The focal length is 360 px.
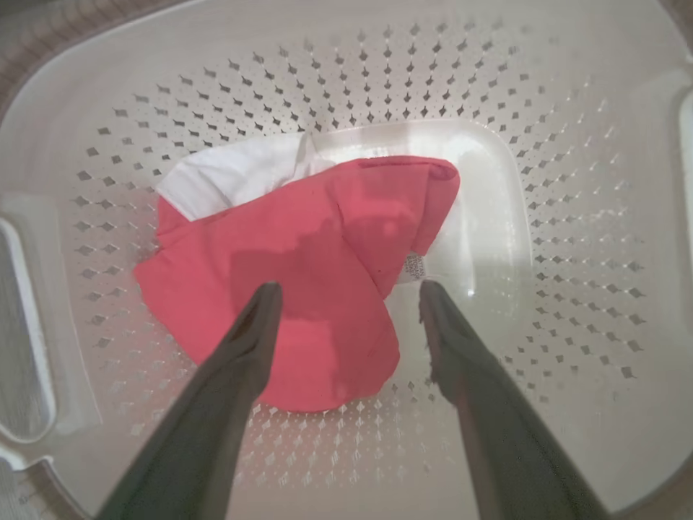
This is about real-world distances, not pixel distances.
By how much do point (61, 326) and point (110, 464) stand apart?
0.078 m

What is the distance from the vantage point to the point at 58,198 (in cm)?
18.8

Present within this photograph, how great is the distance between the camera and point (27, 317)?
0.584ft

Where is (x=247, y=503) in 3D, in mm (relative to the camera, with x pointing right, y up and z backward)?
(-53, -131, -191)

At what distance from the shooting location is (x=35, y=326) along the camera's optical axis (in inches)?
7.14

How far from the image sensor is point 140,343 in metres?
0.238

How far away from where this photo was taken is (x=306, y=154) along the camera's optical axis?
0.796 feet

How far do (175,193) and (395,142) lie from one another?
0.154 meters

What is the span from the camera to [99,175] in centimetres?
20.0

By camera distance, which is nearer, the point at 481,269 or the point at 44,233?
the point at 44,233

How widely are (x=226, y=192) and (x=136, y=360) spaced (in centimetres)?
12.5

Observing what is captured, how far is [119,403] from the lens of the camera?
0.695ft

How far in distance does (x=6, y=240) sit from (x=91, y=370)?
8.2 cm

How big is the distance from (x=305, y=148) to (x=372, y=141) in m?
0.045

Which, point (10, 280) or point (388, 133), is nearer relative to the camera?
point (10, 280)

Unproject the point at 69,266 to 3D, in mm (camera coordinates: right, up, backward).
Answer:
(-156, -4, -201)

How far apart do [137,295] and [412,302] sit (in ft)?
0.635

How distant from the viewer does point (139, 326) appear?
0.242 meters

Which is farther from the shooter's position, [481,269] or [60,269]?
[481,269]

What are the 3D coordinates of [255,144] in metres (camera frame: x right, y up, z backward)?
(-0.059, 0.075, -0.231)

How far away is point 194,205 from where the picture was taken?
0.248m
